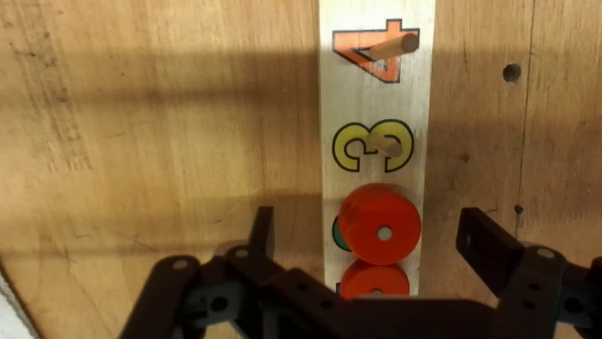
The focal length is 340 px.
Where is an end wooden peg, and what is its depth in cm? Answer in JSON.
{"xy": [402, 45], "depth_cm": 15.2}
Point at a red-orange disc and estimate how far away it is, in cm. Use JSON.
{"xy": [368, 278], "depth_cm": 17.8}
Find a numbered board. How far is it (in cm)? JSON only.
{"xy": [375, 92], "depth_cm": 17.6}
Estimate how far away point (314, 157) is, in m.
0.18
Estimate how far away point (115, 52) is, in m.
0.17
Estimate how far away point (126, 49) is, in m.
0.17
